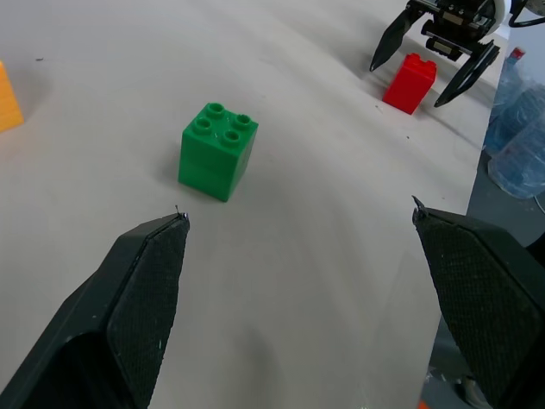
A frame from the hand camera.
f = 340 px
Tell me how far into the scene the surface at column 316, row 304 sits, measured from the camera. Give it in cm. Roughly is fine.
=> 17 centimeters
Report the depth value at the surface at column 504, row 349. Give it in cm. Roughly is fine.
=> 6 centimeters
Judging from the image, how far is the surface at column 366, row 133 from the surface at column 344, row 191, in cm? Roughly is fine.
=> 8 centimeters
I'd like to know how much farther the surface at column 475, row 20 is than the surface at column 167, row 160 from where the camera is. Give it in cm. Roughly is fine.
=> 10 centimeters
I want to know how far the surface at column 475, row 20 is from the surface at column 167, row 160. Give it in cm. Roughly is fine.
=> 30 centimeters
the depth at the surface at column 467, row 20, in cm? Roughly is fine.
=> 31 centimeters
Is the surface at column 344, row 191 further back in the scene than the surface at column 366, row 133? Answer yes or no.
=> no
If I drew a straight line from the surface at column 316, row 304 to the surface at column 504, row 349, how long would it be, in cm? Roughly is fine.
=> 11 centimeters
